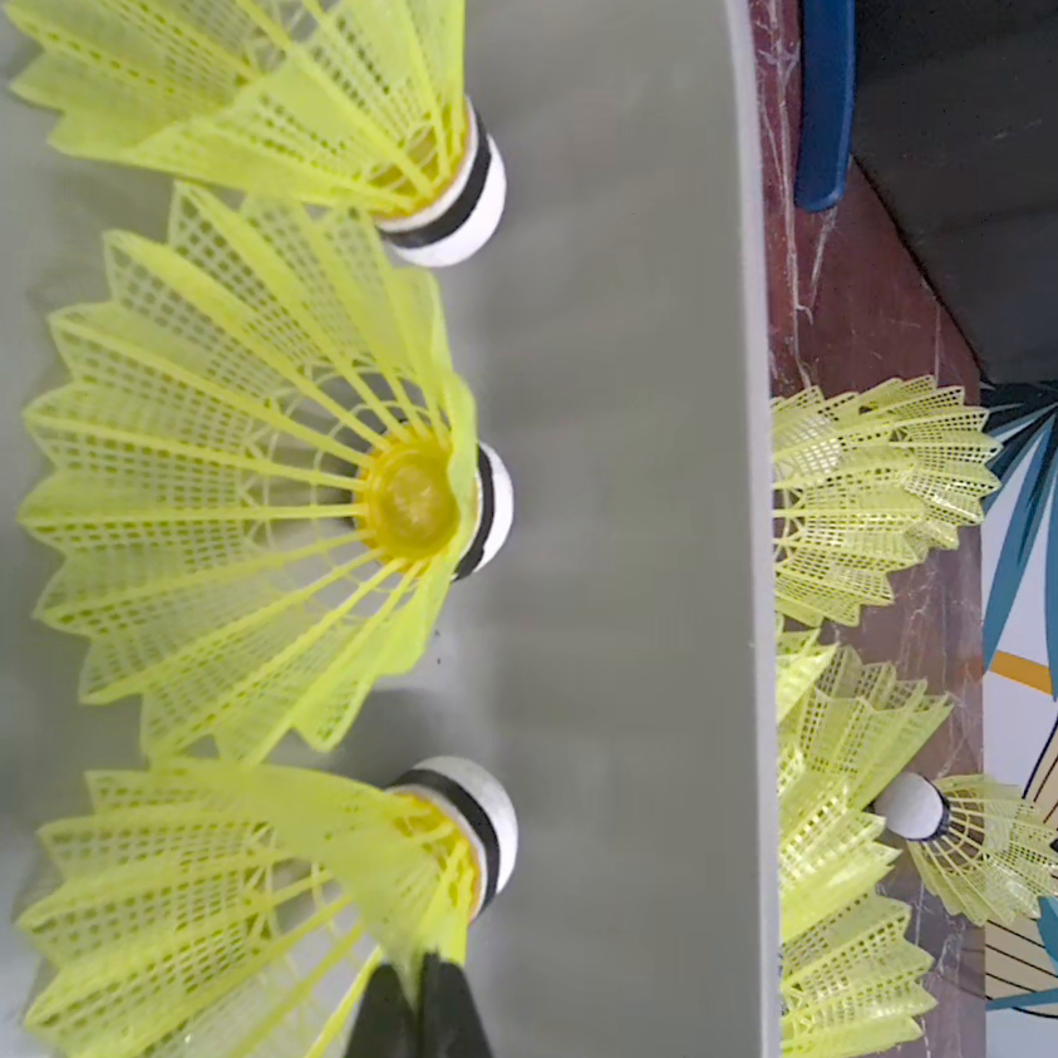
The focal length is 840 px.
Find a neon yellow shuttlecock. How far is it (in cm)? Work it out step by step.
Pixel: (979, 838)
Opposite edges: (926, 886), (1020, 793)
Span in pixels = √((1020 − 926)² + (886 − 793)²) = 132 px
Real span ≈ 6.2 cm
Distance = focal length × real span / span in pixels = 840 × 6.2 / 132 = 39.5 cm
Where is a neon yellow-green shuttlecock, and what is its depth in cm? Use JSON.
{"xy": [854, 969], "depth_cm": 21.4}
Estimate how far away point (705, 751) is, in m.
0.14
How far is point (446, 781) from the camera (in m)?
0.15
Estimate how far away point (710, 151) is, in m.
0.14
